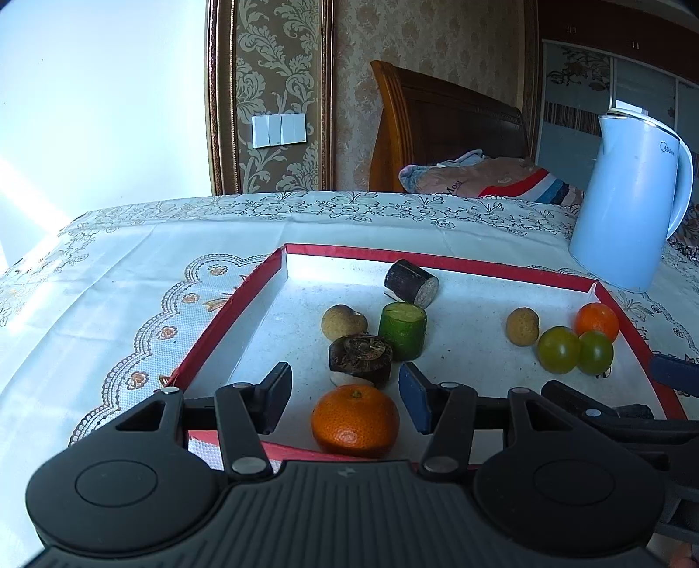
Prompt: At what distance from the camera does point [468, 170] appear?
Response: 114.5 cm

Prompt: How far from the camera would you say point [250, 468] is?
Response: 5.9 cm

Prompt: Point [153, 287]: less than 70 cm from camera?
Response: Yes

Prompt: what depth is point [412, 292] at
Response: 24.8 cm

